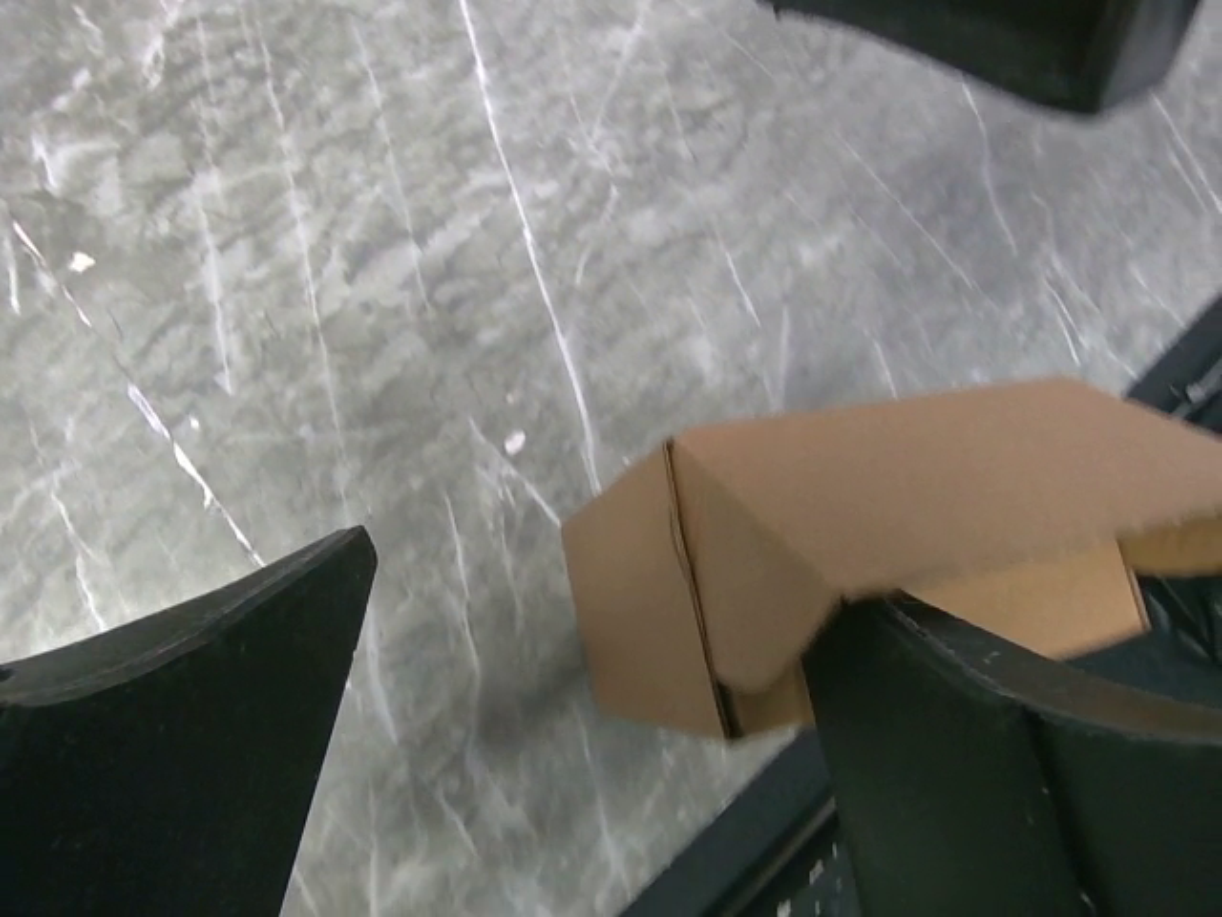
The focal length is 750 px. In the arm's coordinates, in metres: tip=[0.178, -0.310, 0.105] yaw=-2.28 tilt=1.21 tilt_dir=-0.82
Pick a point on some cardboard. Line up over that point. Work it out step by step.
Cardboard: at (1012, 505)
Going straight down, the gripper lands at: (506, 605)
Offset right in the picture ~ 0.067 m
Offset up in the picture ~ 0.005 m
Picture right, in the arm's axes = (cos(yaw), sin(yaw)) = (cos(-2.28), sin(-2.28)) = (-0.651, -0.759)
Picture up, in the arm's axes = (-sin(yaw), cos(yaw)) = (0.759, -0.651)
Move = offset right * picture right + offset up * picture up = 0.067 * (-0.651, -0.759) + 0.005 * (0.759, -0.651) = (-0.040, -0.054) m
New position = tip + move = (0.178, -0.310) + (-0.040, -0.054) = (0.138, -0.364) m
Distance to move = sqrt((-0.040)**2 + (-0.054)**2) = 0.067 m
Lined up to begin with (within 0.02 m)? 0.067 >= 0.02, so no
